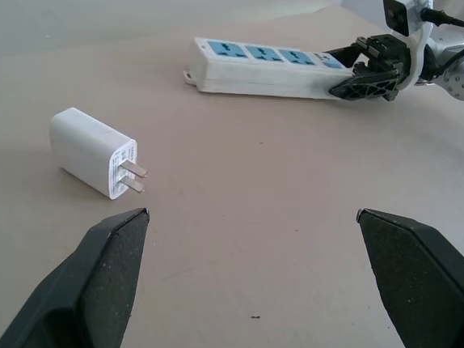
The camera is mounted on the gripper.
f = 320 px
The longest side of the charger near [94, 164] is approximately 0.059 meters.
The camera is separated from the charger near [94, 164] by 0.192 meters.
